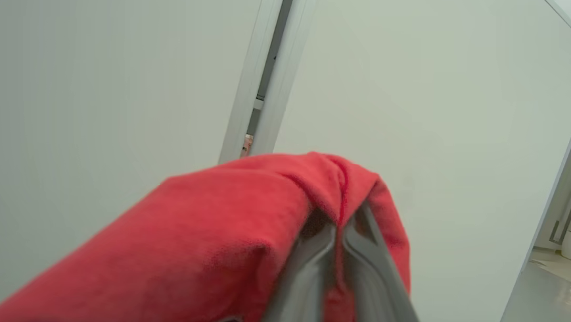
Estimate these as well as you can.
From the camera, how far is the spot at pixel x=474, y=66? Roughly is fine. The spot at pixel x=474, y=66 has a depth from the camera of 697 millimetres.
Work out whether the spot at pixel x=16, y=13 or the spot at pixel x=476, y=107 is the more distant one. Comparing how far the spot at pixel x=16, y=13 and the spot at pixel x=476, y=107 are from the camera, the farther is the spot at pixel x=476, y=107.
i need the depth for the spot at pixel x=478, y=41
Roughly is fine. From the lens, the spot at pixel x=478, y=41 is about 685 millimetres away.
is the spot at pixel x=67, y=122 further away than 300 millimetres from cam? Yep.
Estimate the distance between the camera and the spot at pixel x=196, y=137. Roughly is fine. The spot at pixel x=196, y=137 sits 532 millimetres from the camera.
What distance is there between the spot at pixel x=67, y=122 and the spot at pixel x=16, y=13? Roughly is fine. The segment joining the spot at pixel x=67, y=122 and the spot at pixel x=16, y=13 has a length of 139 millimetres.
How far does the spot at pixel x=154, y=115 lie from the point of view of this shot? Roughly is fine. In camera coordinates, the spot at pixel x=154, y=115 has a depth of 502 millimetres.
